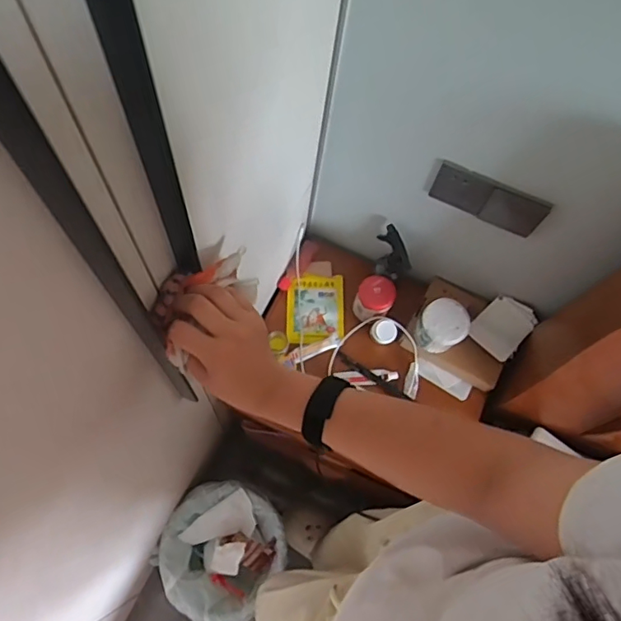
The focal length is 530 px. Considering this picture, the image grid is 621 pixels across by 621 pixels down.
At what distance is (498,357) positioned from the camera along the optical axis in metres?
0.942

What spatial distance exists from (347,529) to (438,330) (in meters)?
0.444

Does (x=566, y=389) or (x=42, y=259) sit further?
(x=566, y=389)

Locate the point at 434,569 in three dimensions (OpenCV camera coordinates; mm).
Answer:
(101, 212, 430)

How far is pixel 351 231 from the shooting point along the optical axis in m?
1.016

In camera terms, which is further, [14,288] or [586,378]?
[586,378]

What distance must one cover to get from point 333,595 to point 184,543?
0.610m

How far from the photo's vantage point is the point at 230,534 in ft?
3.771

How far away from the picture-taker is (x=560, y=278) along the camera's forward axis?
35.03 inches

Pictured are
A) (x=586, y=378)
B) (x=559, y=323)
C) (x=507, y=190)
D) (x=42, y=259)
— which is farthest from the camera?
(x=559, y=323)

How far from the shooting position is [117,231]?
35.1 centimetres

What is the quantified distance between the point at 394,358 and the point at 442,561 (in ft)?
1.911

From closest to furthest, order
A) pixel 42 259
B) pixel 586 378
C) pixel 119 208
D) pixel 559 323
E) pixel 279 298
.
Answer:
pixel 119 208 < pixel 42 259 < pixel 586 378 < pixel 559 323 < pixel 279 298

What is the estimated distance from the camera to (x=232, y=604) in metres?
1.071

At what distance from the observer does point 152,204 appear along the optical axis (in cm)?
38.7

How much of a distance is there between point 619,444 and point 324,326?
566 mm

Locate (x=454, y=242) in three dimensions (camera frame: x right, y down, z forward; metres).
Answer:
(0.250, -0.118, 0.914)

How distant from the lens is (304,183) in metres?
0.889

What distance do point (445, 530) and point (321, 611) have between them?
225 millimetres

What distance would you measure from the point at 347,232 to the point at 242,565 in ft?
2.347

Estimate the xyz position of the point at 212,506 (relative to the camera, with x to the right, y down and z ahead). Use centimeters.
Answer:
(-20.7, 41.5, 111.6)

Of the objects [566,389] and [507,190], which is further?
[566,389]

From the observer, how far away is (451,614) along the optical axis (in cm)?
28.4
